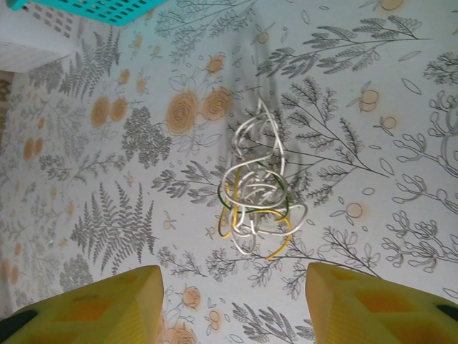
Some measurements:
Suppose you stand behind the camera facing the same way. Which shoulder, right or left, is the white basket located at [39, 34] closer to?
left
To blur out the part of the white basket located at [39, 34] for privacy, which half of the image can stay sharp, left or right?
right
